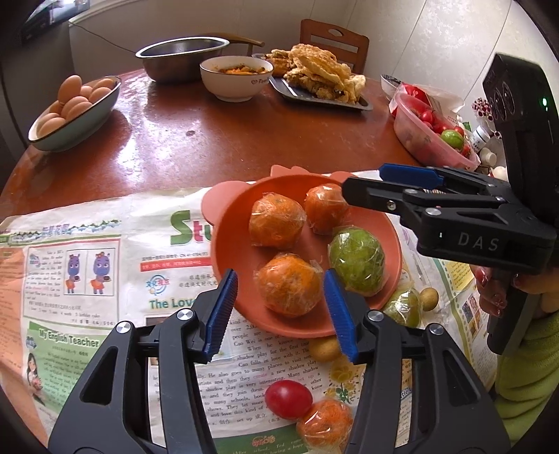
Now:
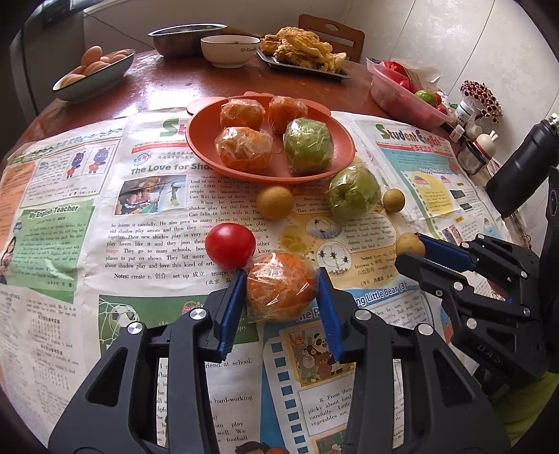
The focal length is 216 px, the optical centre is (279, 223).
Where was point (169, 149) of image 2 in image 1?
[189, 270]
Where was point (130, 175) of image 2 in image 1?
[150, 310]
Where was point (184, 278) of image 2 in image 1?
[249, 421]
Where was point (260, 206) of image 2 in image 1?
[315, 357]
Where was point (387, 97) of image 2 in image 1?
[415, 140]
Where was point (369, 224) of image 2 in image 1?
hidden
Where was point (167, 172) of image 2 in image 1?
hidden
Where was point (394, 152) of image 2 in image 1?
hidden
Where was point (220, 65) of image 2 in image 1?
[226, 99]
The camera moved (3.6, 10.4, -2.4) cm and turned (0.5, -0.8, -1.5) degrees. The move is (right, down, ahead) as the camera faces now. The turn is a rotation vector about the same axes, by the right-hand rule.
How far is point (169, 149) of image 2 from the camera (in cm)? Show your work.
Match in image 1: (189, 270)
Lens distortion: too large to triangulate
Estimated depth ≈ 17.5 cm
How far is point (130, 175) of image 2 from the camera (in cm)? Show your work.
Match in image 1: (150, 310)
Lens distortion: too large to triangulate
Estimated depth ≈ 15.3 cm
